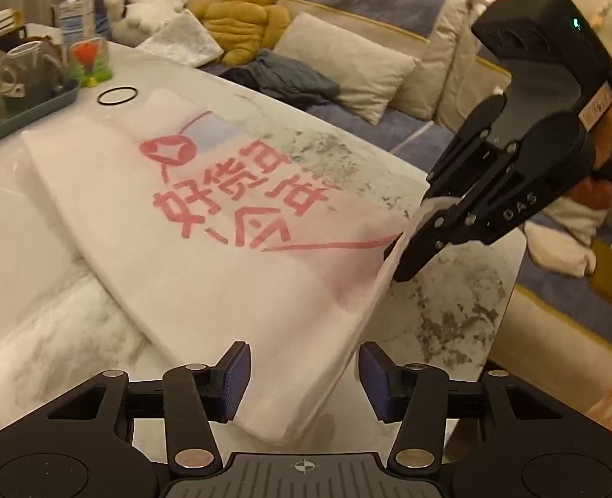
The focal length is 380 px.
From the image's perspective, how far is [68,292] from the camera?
20.6 centimetres

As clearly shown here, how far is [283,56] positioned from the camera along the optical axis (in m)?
1.163

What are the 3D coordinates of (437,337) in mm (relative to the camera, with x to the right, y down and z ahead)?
(84, 56, 227)

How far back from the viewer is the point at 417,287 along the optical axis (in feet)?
0.831

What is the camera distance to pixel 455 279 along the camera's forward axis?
10.40 inches

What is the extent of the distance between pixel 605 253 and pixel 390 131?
2.487 ft

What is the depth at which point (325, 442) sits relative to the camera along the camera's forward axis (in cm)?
16.8

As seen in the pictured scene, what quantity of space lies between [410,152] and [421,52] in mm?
391

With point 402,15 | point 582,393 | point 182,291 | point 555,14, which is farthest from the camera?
point 402,15

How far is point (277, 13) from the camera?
1255 mm

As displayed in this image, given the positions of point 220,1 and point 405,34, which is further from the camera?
point 220,1

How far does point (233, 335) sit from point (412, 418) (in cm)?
12.9

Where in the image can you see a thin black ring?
(116,96)

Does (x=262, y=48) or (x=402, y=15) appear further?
(x=262, y=48)

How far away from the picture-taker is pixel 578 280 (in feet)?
2.502

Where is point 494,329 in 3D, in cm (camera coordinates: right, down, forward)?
(13.3, 5.6, 23.7)

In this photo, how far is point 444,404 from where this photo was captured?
77 mm

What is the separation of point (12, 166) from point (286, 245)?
0.295m
